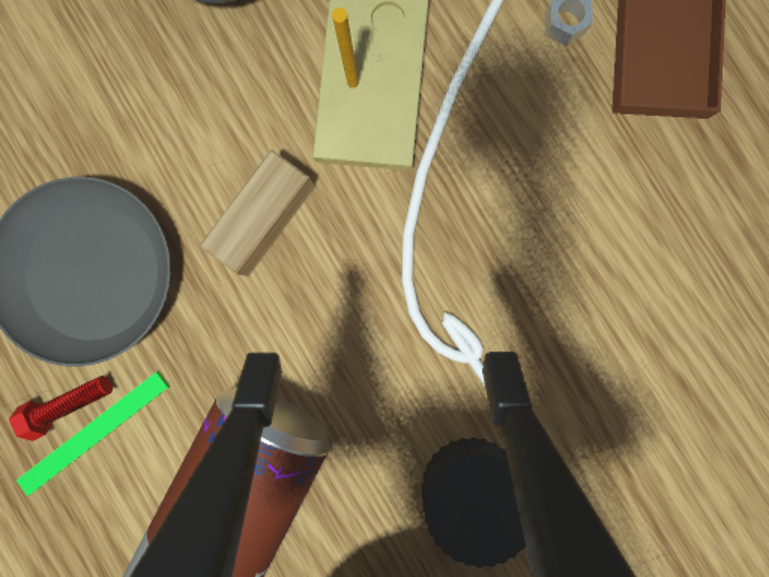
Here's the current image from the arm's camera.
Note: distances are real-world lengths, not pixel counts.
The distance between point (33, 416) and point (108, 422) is 0.032 m.
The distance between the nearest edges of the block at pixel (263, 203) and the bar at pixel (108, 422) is 0.063 m.
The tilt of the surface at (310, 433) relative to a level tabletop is 89°.
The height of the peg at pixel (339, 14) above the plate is 0.056 m.
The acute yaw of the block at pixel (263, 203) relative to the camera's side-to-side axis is 53°.
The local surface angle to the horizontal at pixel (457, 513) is 0°.
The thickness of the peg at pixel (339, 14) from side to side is 0.006 m.
